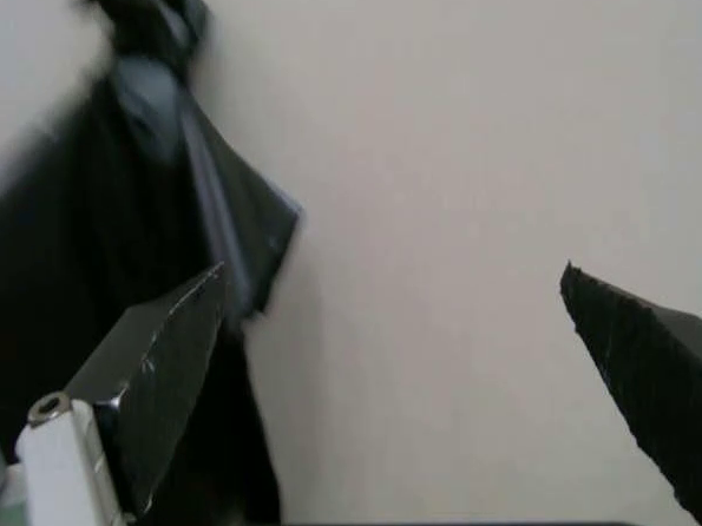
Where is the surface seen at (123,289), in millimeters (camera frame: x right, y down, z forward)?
(-183, 16, 306)

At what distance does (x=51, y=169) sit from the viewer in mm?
279

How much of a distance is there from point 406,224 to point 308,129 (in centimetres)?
10.0

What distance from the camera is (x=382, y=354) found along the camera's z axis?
33.9 cm

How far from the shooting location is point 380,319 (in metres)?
0.33

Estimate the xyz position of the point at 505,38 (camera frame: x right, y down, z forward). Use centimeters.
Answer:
(11.6, -12.7, 28.7)

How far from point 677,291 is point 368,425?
268 mm

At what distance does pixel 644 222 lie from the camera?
296mm

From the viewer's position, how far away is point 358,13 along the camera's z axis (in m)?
0.30

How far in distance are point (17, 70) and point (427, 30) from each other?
1.173 ft

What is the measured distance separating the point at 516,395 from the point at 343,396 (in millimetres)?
152

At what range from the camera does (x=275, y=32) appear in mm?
306

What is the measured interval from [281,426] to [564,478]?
0.26 meters

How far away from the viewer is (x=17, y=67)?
0.34m

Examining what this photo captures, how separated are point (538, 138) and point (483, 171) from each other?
0.04 m

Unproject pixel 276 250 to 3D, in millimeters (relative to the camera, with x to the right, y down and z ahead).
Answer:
(-53, -7, 271)

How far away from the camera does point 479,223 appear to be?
0.31 metres

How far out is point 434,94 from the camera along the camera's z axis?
0.30 meters
